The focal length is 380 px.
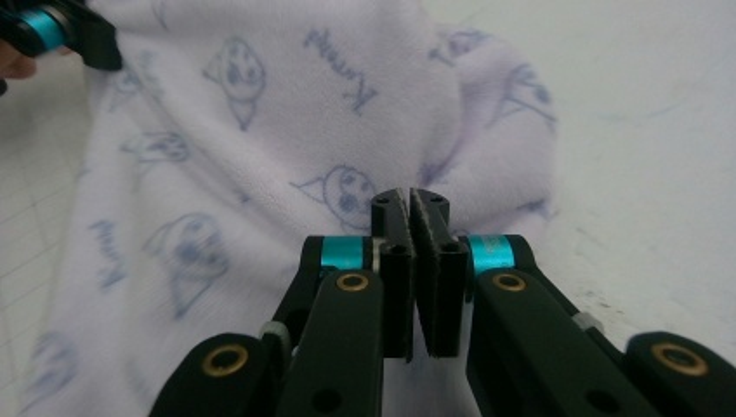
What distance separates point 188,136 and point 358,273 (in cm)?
15.2

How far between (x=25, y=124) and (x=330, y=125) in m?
0.230

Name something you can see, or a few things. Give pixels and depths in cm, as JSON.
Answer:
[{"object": "towel", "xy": [261, 131], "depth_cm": 17.7}]

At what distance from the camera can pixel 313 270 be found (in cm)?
8.2

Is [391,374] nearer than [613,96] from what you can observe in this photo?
Yes

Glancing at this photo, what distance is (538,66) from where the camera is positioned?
0.215 m

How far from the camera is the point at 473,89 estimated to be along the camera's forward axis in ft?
0.533

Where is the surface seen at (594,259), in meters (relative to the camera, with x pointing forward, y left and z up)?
(0.145, -0.088, -0.020)

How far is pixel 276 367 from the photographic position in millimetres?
63

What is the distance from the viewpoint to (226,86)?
0.182m

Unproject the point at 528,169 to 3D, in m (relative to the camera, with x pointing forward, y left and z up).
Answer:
(0.141, -0.060, 0.014)

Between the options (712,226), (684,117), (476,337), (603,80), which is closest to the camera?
(476,337)

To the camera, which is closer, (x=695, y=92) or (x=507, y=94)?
(x=507, y=94)

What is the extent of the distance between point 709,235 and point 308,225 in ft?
0.517

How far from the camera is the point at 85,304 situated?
0.162 metres

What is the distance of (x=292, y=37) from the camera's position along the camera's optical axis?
166 mm

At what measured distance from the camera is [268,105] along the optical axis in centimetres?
17.5

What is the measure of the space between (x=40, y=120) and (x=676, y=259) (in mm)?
361
